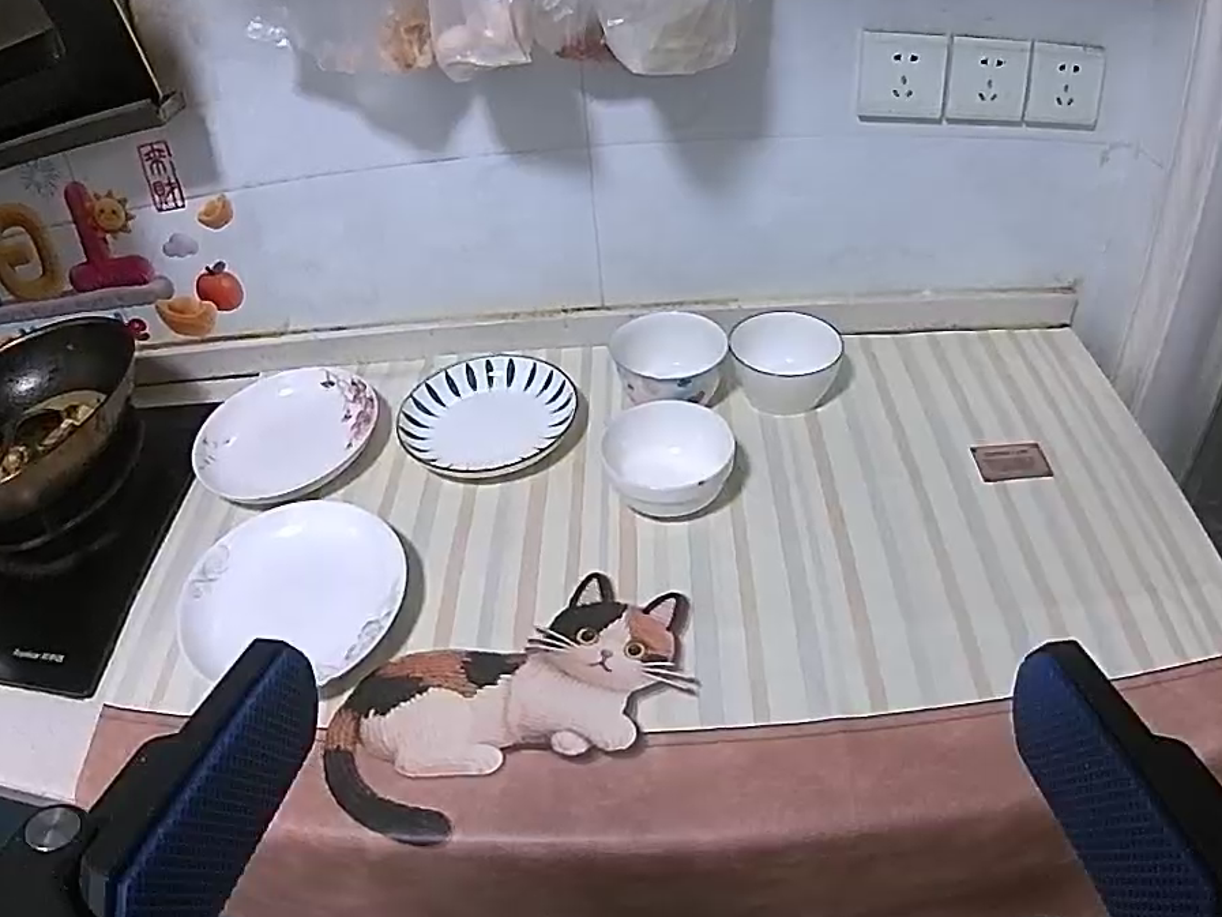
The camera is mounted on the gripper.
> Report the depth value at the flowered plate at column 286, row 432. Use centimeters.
81.9 centimeters
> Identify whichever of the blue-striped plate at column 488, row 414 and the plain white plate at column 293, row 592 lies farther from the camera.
The blue-striped plate
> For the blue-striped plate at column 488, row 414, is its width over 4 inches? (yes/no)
Yes
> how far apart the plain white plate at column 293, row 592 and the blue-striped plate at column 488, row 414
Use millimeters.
266 millimeters
